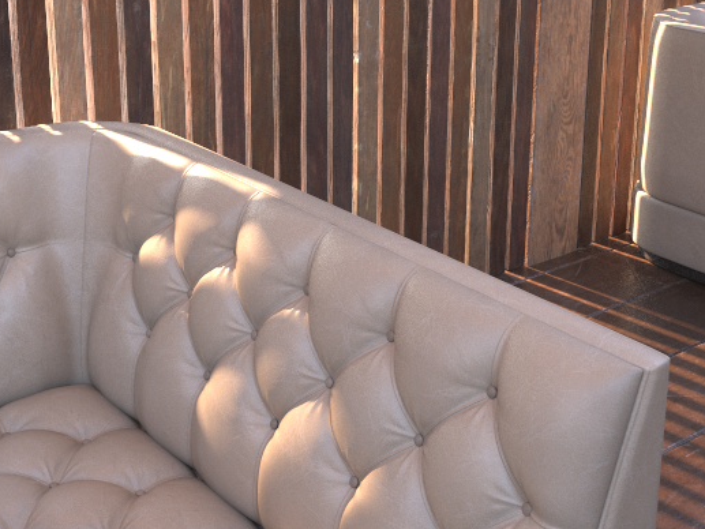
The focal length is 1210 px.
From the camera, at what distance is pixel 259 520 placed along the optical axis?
2.35 metres

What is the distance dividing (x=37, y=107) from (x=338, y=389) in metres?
1.24

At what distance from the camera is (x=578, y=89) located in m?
4.17

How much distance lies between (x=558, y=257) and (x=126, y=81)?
1.91 meters

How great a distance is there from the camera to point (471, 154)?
3955 mm

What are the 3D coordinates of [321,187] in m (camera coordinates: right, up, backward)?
(-0.09, 0.23, -3.58)

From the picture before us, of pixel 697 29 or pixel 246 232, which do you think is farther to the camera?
pixel 697 29

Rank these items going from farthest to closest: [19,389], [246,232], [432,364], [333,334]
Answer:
[19,389] > [246,232] > [333,334] > [432,364]

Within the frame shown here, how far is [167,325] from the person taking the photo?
100 inches

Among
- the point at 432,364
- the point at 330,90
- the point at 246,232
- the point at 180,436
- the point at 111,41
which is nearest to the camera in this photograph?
the point at 432,364

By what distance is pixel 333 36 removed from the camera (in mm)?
3433

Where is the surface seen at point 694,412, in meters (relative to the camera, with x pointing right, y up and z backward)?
(0.91, -0.39, -3.38)

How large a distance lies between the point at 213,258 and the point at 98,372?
19.2 inches

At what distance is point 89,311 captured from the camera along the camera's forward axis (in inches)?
111

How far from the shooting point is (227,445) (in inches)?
93.2

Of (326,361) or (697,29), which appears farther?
(697,29)

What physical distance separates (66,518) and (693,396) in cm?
187

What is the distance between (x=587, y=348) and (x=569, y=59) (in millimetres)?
2460

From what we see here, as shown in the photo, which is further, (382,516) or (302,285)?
(302,285)

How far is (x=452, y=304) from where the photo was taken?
1.97m

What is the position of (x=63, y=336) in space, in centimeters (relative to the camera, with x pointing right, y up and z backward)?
(-67, -17, -280)

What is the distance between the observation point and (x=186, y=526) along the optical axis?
2.33 m

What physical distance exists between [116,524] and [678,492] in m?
1.40
